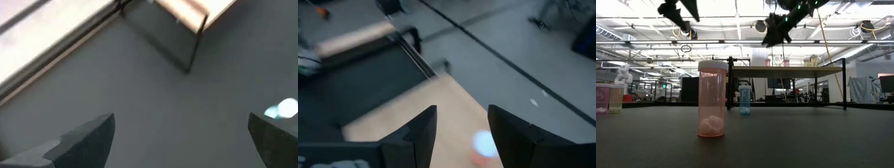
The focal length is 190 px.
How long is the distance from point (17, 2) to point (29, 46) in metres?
0.430

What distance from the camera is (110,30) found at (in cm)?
43.0

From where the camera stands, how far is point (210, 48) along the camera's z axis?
399 millimetres

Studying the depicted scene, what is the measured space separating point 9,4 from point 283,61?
6.391ft

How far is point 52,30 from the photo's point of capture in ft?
4.910

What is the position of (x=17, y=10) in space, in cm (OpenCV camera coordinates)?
(-104.3, -58.5, 157.8)

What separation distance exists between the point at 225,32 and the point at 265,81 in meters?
0.136

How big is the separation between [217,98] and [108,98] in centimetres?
21.7

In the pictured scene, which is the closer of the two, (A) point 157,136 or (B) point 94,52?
(A) point 157,136

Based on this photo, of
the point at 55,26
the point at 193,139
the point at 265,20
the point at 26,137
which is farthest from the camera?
the point at 55,26

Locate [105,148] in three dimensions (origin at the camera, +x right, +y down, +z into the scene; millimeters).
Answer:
(-21, 32, 93)

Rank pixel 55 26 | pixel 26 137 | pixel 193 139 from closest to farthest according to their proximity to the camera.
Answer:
pixel 193 139 < pixel 26 137 < pixel 55 26

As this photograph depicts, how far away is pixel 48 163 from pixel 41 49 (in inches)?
63.61

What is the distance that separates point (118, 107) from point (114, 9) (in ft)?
0.720

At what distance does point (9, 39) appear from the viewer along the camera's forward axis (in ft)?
4.923

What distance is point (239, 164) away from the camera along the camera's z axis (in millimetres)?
321

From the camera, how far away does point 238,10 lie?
422mm

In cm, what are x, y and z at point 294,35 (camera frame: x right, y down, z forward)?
(32.1, -10.8, 39.0)

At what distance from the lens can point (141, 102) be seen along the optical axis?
14.69 inches

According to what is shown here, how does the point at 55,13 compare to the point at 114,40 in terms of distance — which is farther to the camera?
the point at 55,13

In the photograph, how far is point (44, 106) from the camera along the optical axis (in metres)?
0.388

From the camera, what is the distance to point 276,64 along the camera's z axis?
0.374 meters

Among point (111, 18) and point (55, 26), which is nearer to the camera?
point (111, 18)
